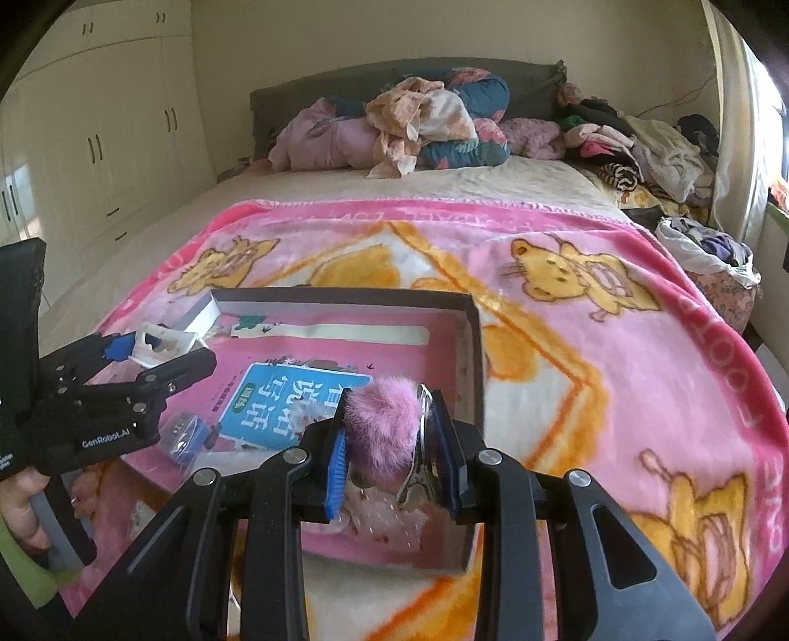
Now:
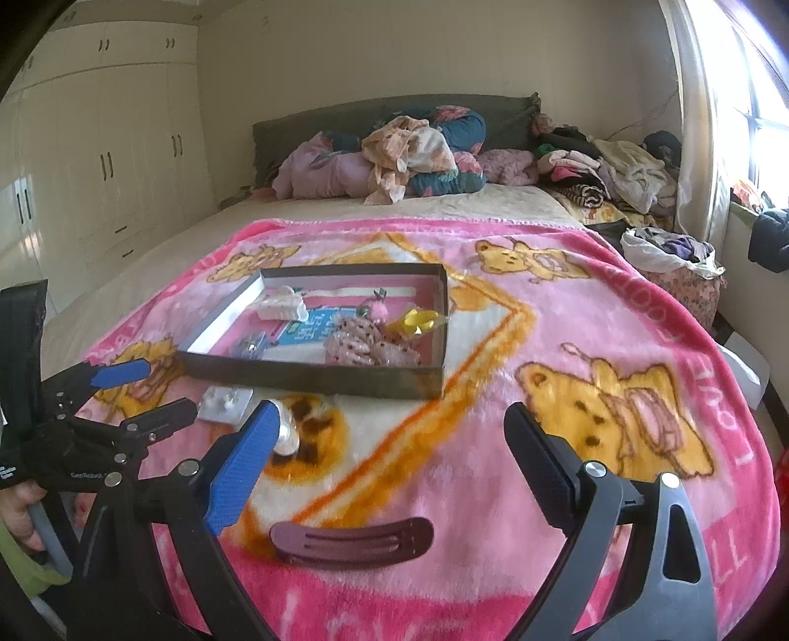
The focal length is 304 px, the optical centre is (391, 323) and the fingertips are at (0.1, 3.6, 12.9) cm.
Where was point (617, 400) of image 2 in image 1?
[689, 547]
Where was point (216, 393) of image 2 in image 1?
[141, 518]
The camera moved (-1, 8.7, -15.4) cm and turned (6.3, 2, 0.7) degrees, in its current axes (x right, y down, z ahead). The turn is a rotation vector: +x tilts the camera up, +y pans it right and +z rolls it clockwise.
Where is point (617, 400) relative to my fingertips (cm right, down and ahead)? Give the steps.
Match in image 1: (689, 547)
Lens distortion: too large to triangulate
Estimated depth ~ 22.3 cm
Right of the camera ~ 21.6 cm
Down from the camera ~ 7.3 cm
Offset = (right, down, depth) - fingertips = (21.6, 7.3, 22.3) - (0.1, 3.6, 12.9) = (21.5, 3.7, 9.4) cm
Between the fingers? no
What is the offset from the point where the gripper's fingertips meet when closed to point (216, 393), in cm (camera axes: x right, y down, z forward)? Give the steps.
Match in image 1: (141, 518)
Lens distortion: too large to triangulate
Estimated depth ~ 26.0 cm
Right of the camera ~ -17.5 cm
Down from the camera ~ 6.9 cm
Offset = (right, down, depth) - fingertips = (-17.5, 6.9, 26.0) - (0.1, 3.6, 12.9) = (-17.6, 3.3, 13.1) cm
Between the fingers? no
